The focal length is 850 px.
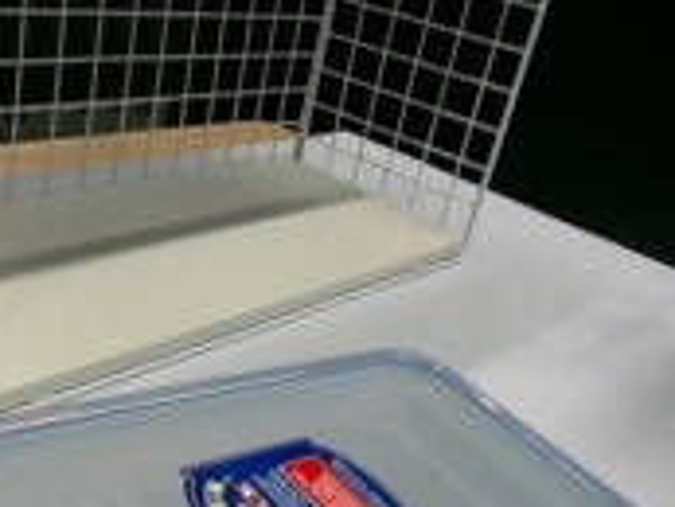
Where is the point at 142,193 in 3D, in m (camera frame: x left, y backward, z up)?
(0.122, -0.519, 0.037)

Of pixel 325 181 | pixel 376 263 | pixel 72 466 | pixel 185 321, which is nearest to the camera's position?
pixel 72 466

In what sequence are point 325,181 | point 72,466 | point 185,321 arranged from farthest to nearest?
point 325,181 > point 185,321 > point 72,466

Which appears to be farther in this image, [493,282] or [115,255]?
[493,282]

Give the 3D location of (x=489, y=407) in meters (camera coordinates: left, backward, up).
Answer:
(-0.048, -0.276, -0.050)

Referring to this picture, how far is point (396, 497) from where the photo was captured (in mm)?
220

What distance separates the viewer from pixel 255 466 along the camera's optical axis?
0.705 feet

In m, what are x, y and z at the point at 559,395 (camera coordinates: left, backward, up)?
(-0.110, -0.440, -0.072)

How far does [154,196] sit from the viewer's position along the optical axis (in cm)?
51.9

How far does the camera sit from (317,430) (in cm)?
23.7

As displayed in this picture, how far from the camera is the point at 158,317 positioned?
0.384 meters

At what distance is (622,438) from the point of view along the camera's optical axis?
414 millimetres

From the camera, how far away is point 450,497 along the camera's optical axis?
0.227 metres

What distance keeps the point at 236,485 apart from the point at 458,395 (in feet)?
0.316

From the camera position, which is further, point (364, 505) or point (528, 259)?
point (528, 259)

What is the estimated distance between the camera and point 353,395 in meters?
0.260

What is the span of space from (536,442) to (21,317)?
8.59 inches

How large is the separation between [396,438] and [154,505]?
79 millimetres

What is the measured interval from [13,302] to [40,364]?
0.051m

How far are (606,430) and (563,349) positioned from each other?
3.17 inches

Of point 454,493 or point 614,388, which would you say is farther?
point 614,388

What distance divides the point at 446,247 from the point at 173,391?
34.5 centimetres

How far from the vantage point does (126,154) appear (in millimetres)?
597
